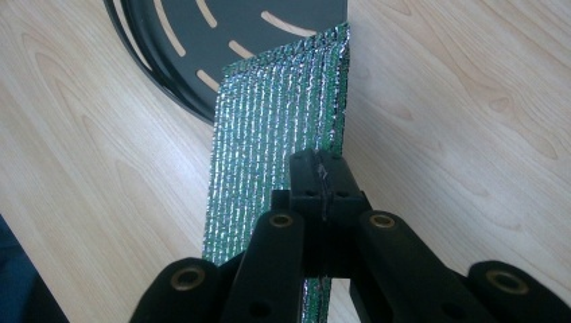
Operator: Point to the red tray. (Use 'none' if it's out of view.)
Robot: none
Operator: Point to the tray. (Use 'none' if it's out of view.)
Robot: (178, 61)
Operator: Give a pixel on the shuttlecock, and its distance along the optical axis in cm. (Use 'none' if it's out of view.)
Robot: none
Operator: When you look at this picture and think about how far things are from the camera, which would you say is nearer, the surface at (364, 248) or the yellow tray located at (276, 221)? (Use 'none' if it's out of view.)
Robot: none
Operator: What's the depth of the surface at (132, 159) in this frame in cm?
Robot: about 27.3 cm
